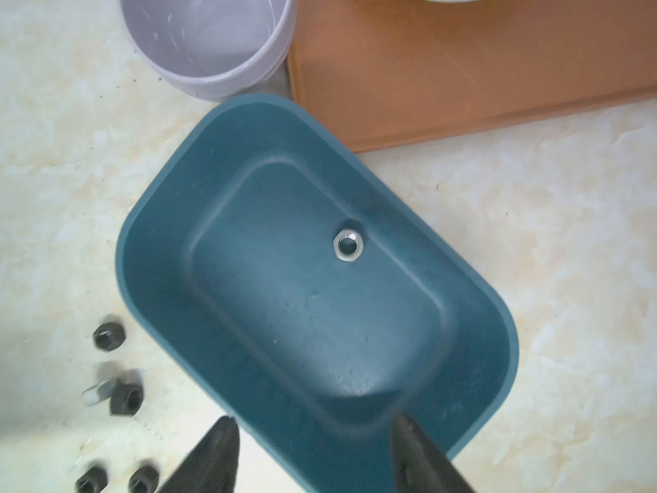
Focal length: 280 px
Determine whether the surface at (1,430) is located at a distance greater than 4 inches from the camera. Return JSON. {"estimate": true}
Distance of the surface at (598,411) from the lens, in inches? Return JSON. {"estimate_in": 8.8}
How far into the scene is the surface at (344,107), counting from the camera, in inches? Return JSON. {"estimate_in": 9.2}
Can you tell how far the surface at (511,162) is from the camera, in inches? Return JSON. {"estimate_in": 9.1}
Camera distance of the surface at (276,174), in inches? Return JSON. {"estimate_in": 9.1}
Estimate how far the surface at (598,411) lies from the surface at (563,74) in the physical scene. I need it in inches. Return JSON. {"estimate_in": 9.8}
Taking depth into account, what's the distance between the surface at (194,432) and the surface at (344,107), in inches? Return JSON. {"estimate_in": 11.5}
